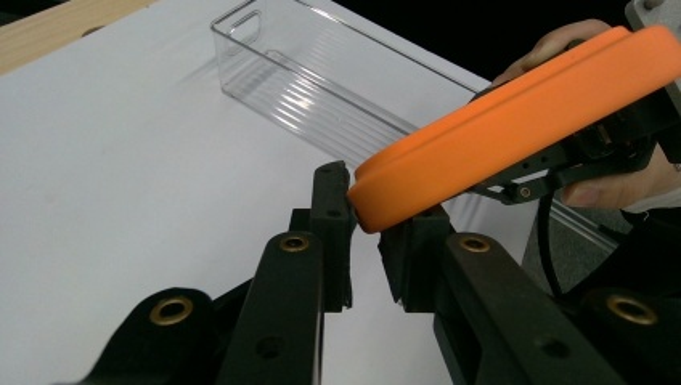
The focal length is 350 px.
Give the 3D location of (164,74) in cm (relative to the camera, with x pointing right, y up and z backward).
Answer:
(-18.5, 12.4, -36.4)

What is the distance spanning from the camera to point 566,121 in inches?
3.22

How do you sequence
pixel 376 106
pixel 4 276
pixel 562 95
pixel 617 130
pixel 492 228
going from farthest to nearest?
pixel 376 106 → pixel 492 228 → pixel 4 276 → pixel 617 130 → pixel 562 95

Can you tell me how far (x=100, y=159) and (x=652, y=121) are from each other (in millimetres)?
370

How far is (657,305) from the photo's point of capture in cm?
6.1

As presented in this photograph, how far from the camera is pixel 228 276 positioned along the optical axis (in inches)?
10.48

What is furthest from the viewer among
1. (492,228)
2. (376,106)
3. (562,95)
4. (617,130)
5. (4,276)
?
(376,106)

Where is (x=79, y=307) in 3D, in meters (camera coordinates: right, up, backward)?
(-0.178, -0.078, -0.236)

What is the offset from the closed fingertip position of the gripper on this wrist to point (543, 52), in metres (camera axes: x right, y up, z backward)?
(0.099, 0.078, -0.075)

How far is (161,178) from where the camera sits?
299 millimetres

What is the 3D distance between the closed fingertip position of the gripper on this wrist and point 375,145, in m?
0.259

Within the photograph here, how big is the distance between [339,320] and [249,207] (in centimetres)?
12.0

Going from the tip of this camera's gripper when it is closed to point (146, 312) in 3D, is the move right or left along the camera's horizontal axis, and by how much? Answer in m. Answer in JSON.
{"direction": "left", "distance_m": 0.043}

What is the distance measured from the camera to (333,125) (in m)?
0.368

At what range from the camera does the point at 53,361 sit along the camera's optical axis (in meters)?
0.217

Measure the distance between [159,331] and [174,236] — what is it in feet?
0.791

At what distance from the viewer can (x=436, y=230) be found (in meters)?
0.085

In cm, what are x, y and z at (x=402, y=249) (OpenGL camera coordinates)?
(1.6, -1.4, -8.8)

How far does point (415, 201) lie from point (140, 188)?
27.6cm

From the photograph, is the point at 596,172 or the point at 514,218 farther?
the point at 514,218

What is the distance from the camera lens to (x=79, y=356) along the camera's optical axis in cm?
22.1

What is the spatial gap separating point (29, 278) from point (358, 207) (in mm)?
270

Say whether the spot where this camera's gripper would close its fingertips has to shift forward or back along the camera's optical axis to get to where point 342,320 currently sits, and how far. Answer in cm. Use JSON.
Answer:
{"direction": "forward", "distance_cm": 15.3}

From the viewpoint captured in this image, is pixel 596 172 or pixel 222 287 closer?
pixel 596 172

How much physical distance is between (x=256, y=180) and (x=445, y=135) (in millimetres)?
253

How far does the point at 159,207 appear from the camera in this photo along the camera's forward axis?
11.22 inches

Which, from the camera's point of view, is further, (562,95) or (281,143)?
(281,143)
